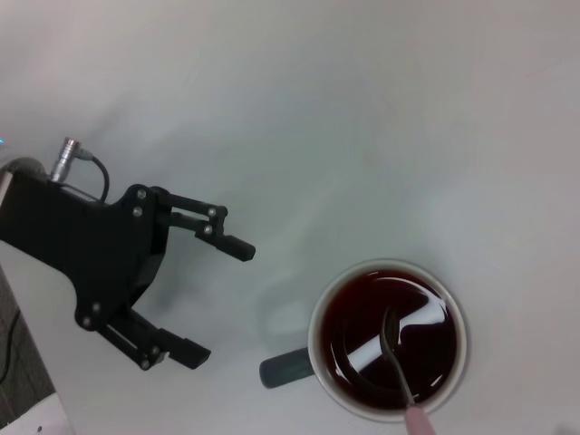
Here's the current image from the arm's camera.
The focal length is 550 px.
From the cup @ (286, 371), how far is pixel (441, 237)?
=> 13.2 cm
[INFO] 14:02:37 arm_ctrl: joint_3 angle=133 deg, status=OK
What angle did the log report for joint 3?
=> 133 degrees
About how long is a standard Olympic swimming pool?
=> 50 metres
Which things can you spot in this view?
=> A black gripper, a mug of dark liquid, a spoon and a pale tabletop
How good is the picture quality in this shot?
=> The image is a bit soft and hazy, with bright light reflecting off the shiny surfaces.
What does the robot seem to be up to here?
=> It seems to be working near a cup of dark liquid with a spoon in it, perhaps to stir it or pick something up.
